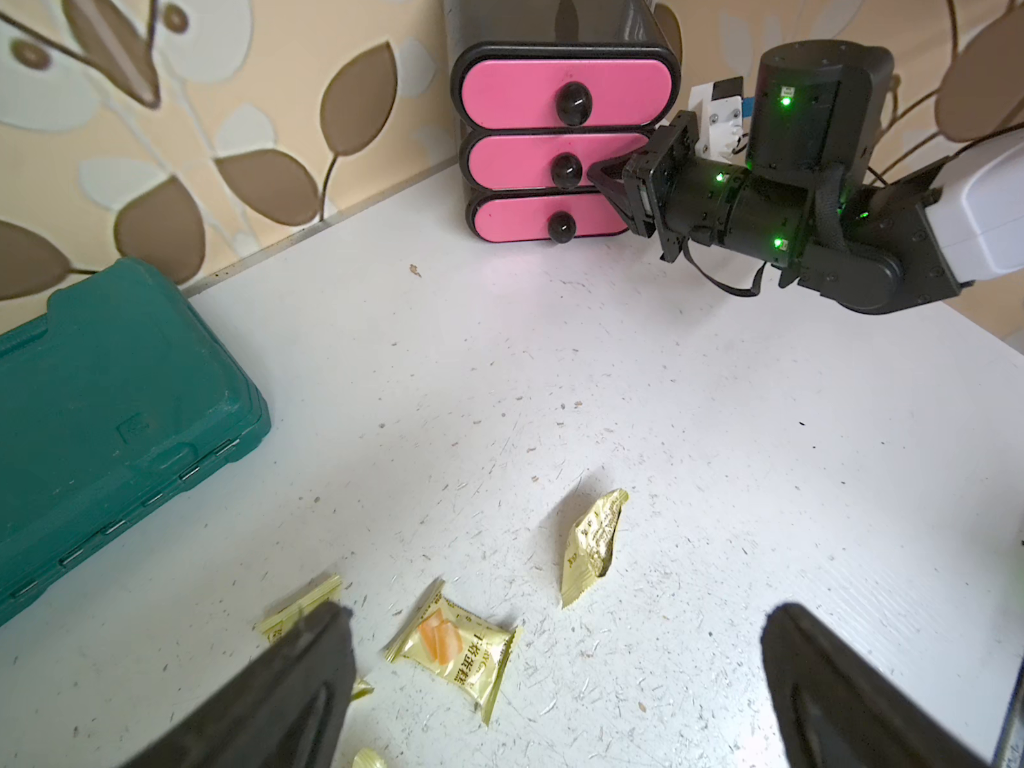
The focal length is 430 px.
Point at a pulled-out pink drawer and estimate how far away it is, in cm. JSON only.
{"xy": [506, 162], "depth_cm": 40.4}
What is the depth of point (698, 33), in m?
0.611
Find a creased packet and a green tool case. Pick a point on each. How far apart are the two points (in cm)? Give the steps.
Creased packet: at (450, 640), depth ~ 28.2 cm
Green tool case: at (102, 406), depth ~ 29.8 cm
Gap across the image ~ 28.3 cm
Depth gap = 29.8 - 28.2 = 1.6 cm
Straight-line distance = sqrt(gap across the image**2 + depth gap**2) = sqrt(28.3**2 + 1.6**2) = 28.3 cm
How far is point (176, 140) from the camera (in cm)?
36.4
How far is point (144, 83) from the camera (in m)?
0.331
